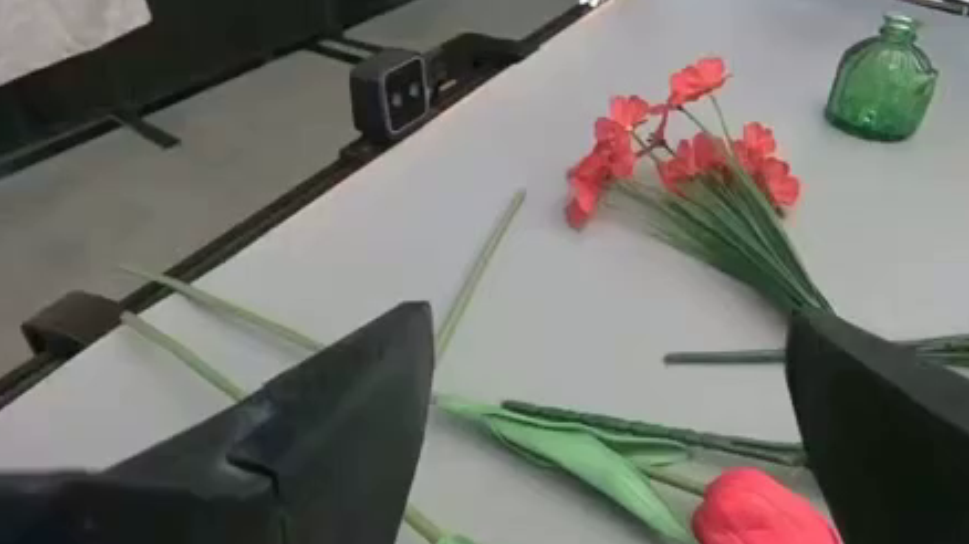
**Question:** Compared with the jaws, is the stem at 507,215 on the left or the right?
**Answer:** left

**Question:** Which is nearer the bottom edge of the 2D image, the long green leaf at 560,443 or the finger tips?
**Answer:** the long green leaf at 560,443

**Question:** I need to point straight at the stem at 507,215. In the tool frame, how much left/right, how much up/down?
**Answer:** 34 millimeters to the left, 90 millimeters down

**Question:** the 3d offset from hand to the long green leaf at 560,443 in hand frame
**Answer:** 6 millimeters to the left, 122 millimeters down, 123 millimeters forward

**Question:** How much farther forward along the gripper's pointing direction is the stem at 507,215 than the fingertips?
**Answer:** 276 millimeters

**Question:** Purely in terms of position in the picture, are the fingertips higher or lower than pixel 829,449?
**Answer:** higher

